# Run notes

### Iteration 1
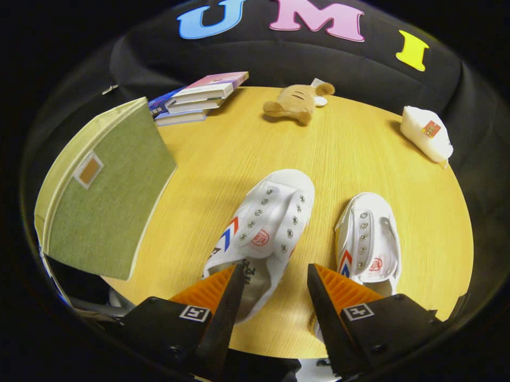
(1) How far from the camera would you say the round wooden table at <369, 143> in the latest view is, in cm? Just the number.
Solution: 31.4
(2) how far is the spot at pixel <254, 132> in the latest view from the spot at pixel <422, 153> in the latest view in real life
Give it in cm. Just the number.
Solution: 44.3

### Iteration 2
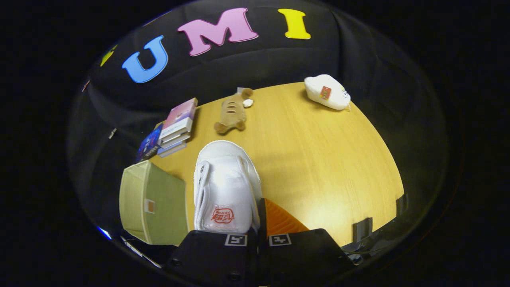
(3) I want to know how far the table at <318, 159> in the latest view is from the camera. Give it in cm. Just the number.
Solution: 32.4
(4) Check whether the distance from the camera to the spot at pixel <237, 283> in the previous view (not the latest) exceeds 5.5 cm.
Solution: Yes
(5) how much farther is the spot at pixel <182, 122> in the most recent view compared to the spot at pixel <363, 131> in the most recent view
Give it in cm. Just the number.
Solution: 11.4
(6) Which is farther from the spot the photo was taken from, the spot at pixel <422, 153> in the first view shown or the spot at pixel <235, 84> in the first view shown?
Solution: spot at pixel <235, 84> in the first view shown
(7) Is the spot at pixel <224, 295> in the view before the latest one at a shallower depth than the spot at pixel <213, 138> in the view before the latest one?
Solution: Yes
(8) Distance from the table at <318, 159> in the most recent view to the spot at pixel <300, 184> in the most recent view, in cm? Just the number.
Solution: 9.1
